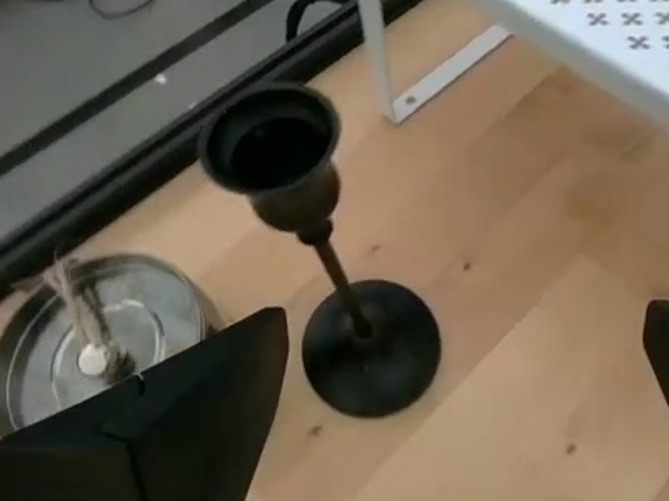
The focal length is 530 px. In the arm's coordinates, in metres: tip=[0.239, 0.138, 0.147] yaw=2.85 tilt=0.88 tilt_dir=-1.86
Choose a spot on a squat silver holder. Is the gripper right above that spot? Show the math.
Squat silver holder: pixel (92, 338)
Where the gripper would land: (440, 444)
Gap right in the image: about -0.124 m
Gap up in the image: about 0.023 m
Image right, in the arm's axes = (cos(yaw), sin(yaw)) = (cos(2.85), sin(2.85)) = (-0.958, 0.287)
Image up, in the arm's axes = (-sin(yaw), cos(yaw)) = (-0.287, -0.958)
Move = gap right * image right + gap up * image up = -0.124 * (-0.958, 0.287) + 0.023 * (-0.287, -0.958) = (0.112, -0.058) m
Goal = tip + move = (0.239, 0.138) + (0.112, -0.058) = (0.351, 0.080) m
Distance to move = sqrt(0.112^2 + (-0.058)^2) = 0.126 m
Lined up (within 0.02 m)? 0.126 >= 0.02, so no
